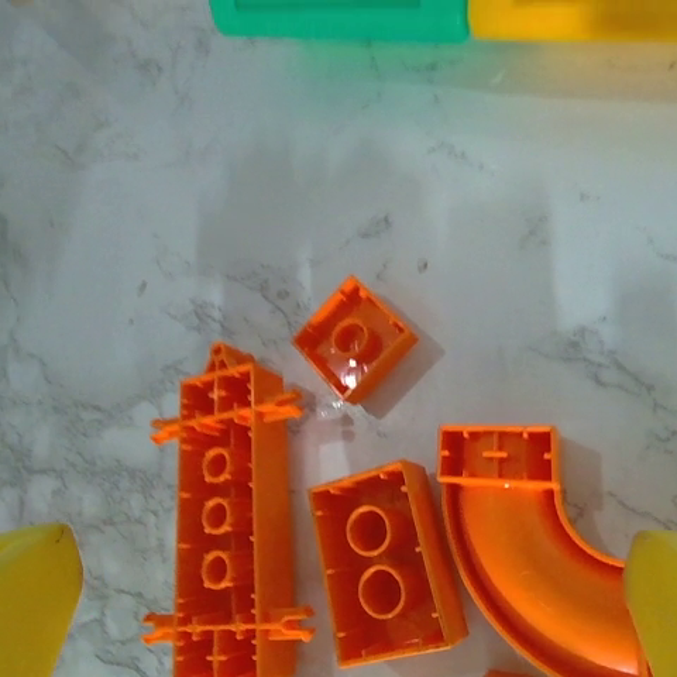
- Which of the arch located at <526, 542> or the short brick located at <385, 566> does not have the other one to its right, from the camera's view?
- the arch
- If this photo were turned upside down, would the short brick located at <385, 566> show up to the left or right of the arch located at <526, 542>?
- right
